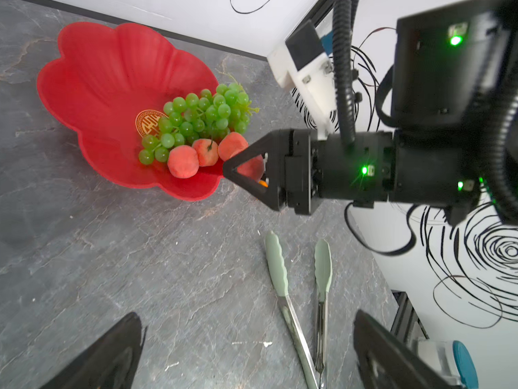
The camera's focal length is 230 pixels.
For the fingers to point straight at the red bowl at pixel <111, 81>, how much horizontal and vertical travel is needed, in centimeters? No need to be exact. Number only. Use signs: + is left and up.
[+18, +7]
gripper has to go right for the peach at pixel <183, 158>? (yes/no)
no
From where this photo was taken, how far away is the peach at pixel <183, 158>, in centimeters? No need to be exact. Number only.
30
how far is the red bowl in front of gripper along the direction its pointing
In centimeters, please. No need to be exact. Number only.
28
